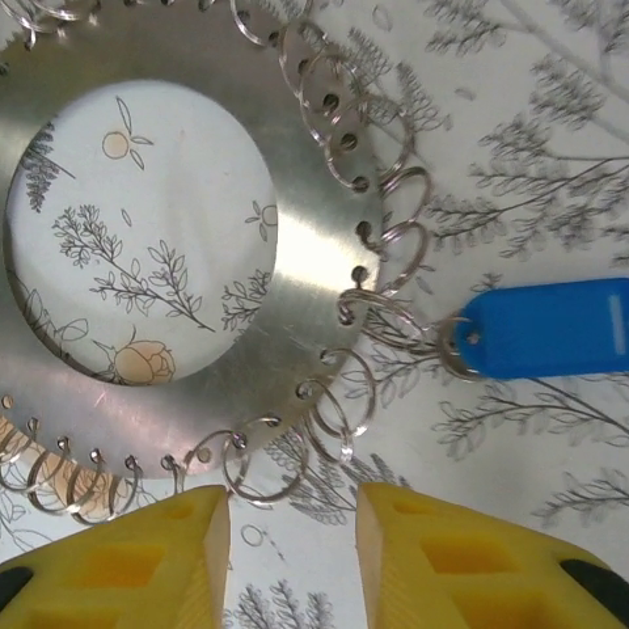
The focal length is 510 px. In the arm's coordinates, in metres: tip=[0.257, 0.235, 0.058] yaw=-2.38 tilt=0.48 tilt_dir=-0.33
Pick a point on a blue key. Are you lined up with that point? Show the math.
Blue key: pixel (595, 326)
Spot straight below the gripper: (331, 442)
Error right in the picture ≈ 0.064 m
Error up in the picture ≈ 0.031 m
Picture right, in the arm's axes = (cos(yaw), sin(yaw)) = (cos(-2.38), sin(-2.38)) = (-0.724, -0.690)
Picture up, in the arm's axes = (-sin(yaw), cos(yaw)) = (0.690, -0.724)
Move = error right · picture right + error up · picture up = 0.064 · (-0.724, -0.690) + 0.031 · (0.690, -0.724) = (-0.025, -0.067) m
New position = tip + move = (0.257, 0.235) + (-0.025, -0.067) = (0.232, 0.168) m
Distance to move = √((-0.025)² + (-0.067)²) = 0.072 m
Lined up (within 0.02 m)? 0.072 ≥ 0.02, so no
